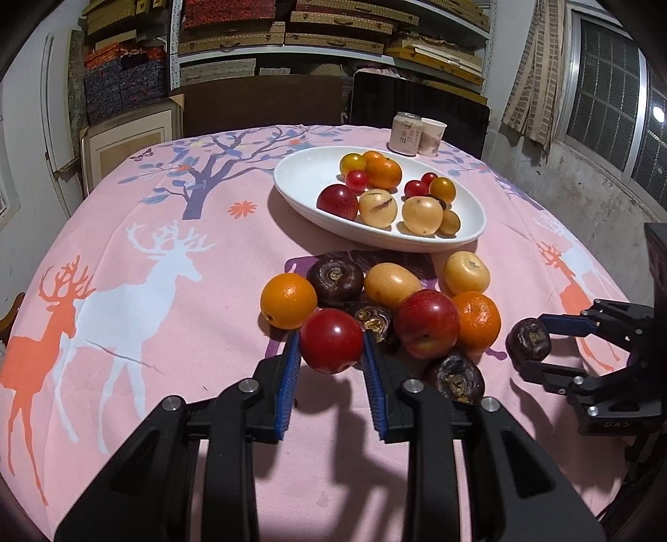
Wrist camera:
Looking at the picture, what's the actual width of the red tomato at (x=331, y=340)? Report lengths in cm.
Looks like 2.8 cm.

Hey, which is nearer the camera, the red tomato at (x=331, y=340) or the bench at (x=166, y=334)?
Should be the red tomato.

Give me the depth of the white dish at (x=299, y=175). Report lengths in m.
Depth: 0.302 m.

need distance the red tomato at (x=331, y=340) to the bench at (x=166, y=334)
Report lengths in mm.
121 mm

